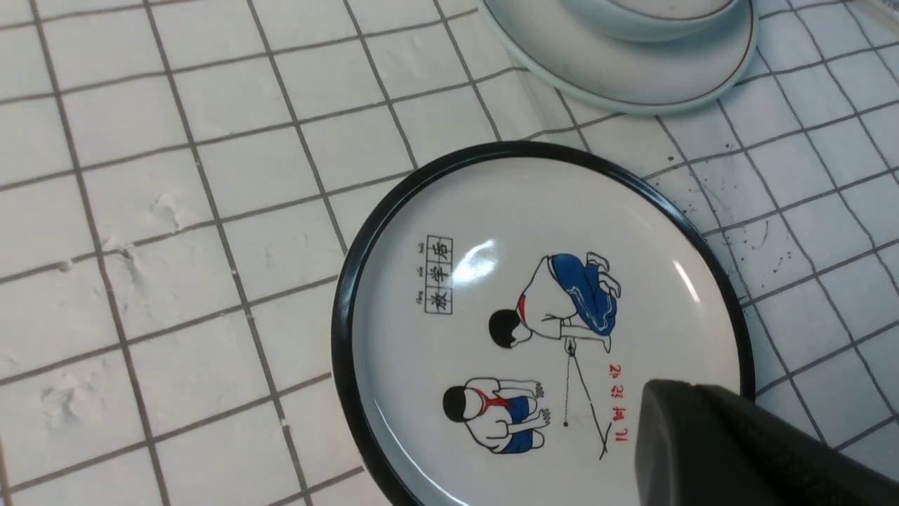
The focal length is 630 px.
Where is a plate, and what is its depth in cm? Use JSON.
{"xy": [535, 292], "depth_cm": 29.2}
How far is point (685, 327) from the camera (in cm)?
29.9
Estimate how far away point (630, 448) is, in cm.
27.6
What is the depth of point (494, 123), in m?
0.327
